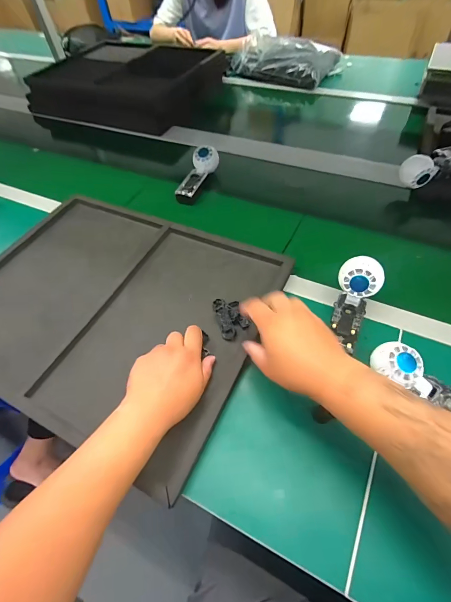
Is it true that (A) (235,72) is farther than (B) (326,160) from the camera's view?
Yes

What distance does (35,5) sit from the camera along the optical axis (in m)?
1.279

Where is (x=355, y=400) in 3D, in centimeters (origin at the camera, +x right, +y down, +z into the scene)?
(12.6, 9.7, 30.2)

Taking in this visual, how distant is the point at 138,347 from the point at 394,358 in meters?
0.391

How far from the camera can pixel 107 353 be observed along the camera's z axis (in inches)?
20.37

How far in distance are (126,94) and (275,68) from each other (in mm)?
548

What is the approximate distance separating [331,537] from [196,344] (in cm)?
27.8

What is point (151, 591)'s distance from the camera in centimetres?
93.8

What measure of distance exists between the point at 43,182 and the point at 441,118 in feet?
4.254

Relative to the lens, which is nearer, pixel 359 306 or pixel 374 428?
pixel 374 428

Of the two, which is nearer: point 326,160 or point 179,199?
point 179,199

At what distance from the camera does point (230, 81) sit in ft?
3.907

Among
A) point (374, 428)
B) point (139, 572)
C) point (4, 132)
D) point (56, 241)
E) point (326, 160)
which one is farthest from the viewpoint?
point (4, 132)

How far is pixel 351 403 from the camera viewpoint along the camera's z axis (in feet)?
0.992

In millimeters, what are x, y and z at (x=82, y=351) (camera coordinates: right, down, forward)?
(-234, 83, 507)

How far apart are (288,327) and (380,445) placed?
148mm

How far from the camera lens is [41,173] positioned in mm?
1136

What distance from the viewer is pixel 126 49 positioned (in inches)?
46.14

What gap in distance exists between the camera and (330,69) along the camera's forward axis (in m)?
1.125

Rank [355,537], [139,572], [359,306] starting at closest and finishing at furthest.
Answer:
[355,537] → [359,306] → [139,572]

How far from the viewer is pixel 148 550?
0.983 m

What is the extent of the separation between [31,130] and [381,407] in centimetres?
146.6

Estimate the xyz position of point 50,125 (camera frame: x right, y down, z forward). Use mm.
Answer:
(-672, -672, 1187)
